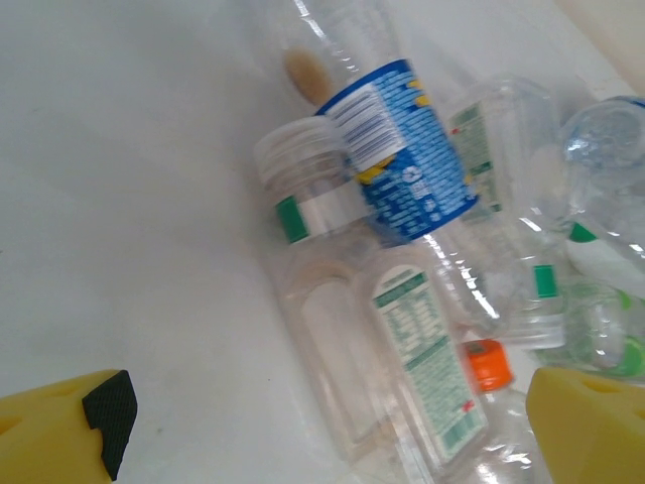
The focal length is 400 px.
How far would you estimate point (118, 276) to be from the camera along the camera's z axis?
15.9 cm

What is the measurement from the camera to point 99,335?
5.96 inches

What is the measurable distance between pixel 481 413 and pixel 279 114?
0.569 ft

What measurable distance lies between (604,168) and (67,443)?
14.02 inches

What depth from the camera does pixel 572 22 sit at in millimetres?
422

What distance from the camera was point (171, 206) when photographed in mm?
175

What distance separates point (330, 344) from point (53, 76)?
0.170 metres

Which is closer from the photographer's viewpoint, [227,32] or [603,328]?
[227,32]

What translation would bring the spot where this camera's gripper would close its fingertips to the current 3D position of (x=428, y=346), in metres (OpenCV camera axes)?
(0.041, 0.007, 0.064)

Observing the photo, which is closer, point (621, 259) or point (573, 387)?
point (573, 387)

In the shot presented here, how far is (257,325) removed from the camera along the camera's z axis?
0.183 meters

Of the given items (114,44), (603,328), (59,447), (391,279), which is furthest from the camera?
(603,328)

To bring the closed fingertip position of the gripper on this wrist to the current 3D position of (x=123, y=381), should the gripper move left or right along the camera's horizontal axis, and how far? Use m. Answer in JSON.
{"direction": "left", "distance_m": 0.048}

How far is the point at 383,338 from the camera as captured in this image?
149 millimetres

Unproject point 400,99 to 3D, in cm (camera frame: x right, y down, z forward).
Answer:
(3.5, -6.4, 17.8)

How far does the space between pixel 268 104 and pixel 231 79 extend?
2.2 cm

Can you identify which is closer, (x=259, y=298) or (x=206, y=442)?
(x=206, y=442)

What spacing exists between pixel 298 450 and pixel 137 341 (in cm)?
8.7

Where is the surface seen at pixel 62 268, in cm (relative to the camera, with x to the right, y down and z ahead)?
(-9.9, 1.0, 15.0)

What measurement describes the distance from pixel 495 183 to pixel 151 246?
7.30 inches

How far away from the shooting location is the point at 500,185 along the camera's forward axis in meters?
0.226

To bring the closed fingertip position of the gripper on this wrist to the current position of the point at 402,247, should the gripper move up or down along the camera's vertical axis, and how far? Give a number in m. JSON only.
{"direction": "up", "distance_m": 0.032}

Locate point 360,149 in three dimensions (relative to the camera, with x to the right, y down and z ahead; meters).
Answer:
(0.017, -0.042, 0.184)

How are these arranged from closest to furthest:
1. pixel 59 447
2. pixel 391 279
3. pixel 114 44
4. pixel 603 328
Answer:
pixel 59 447, pixel 391 279, pixel 114 44, pixel 603 328

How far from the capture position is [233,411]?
0.170 metres

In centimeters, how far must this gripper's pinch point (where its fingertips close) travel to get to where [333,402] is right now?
11.0

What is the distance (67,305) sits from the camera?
0.486 feet
